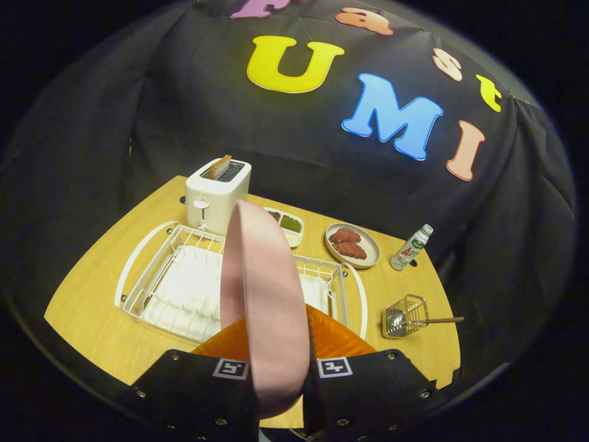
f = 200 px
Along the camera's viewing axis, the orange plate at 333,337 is eighty-six millimetres out.
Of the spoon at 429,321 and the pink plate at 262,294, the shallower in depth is the pink plate.
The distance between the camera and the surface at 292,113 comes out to six hundred twenty-two millimetres.
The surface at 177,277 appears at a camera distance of three hundred sixty-four millimetres.
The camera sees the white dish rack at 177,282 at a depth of three hundred fifty-three millimetres.
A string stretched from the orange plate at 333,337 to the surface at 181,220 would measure five hundred eighty-two millimetres.
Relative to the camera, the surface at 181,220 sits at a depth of five hundred thirty-eight millimetres.
